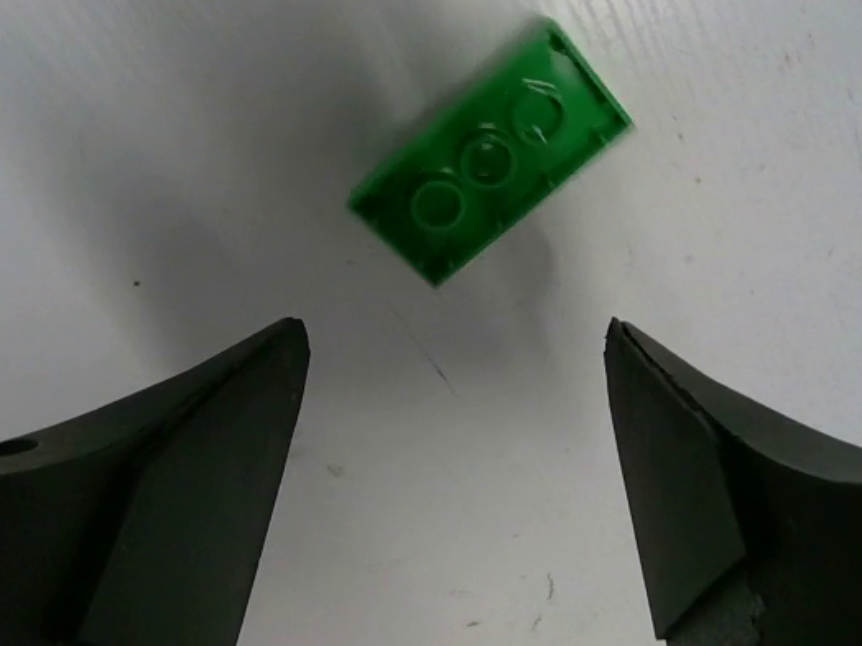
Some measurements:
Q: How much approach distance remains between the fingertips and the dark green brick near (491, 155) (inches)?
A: Close to 1.5 in.
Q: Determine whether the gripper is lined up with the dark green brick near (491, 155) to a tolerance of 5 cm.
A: yes
